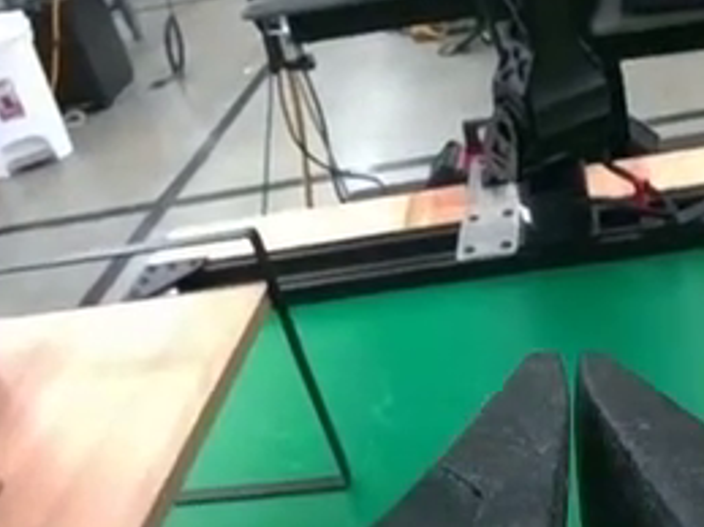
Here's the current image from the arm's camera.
> Looking at this photo, what's the depth of pixel column 31, row 207 (m)? Format: JSON
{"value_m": 3.52}
> How far away from the viewer does pixel column 164, row 202 sit (m)? Format: JSON
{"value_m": 3.22}
> Pixel column 53, row 126 further away than pixel column 55, row 368? Format: JSON
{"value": true}
> How far off is pixel column 164, row 101 from whoever took this picture (m)? Format: JSON
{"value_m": 4.23}
> What distance is pixel column 50, row 153 from the camera at (m)? Format: JSON
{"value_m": 3.90}
> Estimate how far from the lens pixel column 112, row 164 is. (Unit: m) Format: JSON
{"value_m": 3.68}
